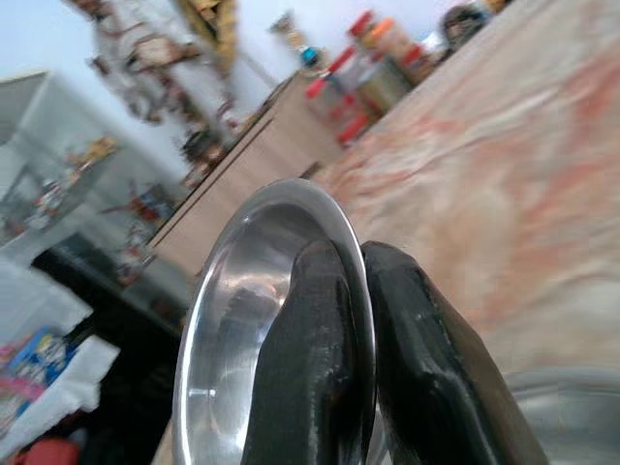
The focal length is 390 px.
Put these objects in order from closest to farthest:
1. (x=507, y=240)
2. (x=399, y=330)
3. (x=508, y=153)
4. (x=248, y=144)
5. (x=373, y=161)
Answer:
(x=399, y=330) → (x=507, y=240) → (x=508, y=153) → (x=373, y=161) → (x=248, y=144)

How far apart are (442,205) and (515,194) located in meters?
0.079

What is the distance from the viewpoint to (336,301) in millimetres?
69

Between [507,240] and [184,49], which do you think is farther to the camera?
[184,49]

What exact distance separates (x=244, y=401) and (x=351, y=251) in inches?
3.75

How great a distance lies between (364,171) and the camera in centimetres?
62.6

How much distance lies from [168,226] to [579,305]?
3.540 ft

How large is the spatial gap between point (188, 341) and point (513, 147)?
0.328 m

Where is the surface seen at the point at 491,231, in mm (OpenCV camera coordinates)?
(144, 1, 299)

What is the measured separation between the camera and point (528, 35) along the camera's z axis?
1.637ft

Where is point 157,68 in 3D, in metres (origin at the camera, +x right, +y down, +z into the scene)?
(-0.471, -0.515, 1.234)

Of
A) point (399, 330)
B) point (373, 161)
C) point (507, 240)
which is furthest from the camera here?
point (373, 161)

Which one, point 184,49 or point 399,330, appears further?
point 184,49

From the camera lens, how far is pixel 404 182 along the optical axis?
0.482 m

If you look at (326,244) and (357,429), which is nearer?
(357,429)

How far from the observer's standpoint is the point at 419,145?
1.720 ft

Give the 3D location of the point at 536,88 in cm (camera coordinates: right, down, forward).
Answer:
(23.6, -14.5, 39.4)

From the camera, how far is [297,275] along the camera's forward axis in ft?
0.262

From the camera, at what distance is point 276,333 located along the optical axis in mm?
68

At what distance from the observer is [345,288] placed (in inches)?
2.94

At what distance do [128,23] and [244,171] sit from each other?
26.04 inches

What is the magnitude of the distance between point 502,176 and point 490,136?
8.1 centimetres

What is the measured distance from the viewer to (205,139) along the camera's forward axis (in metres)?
1.112
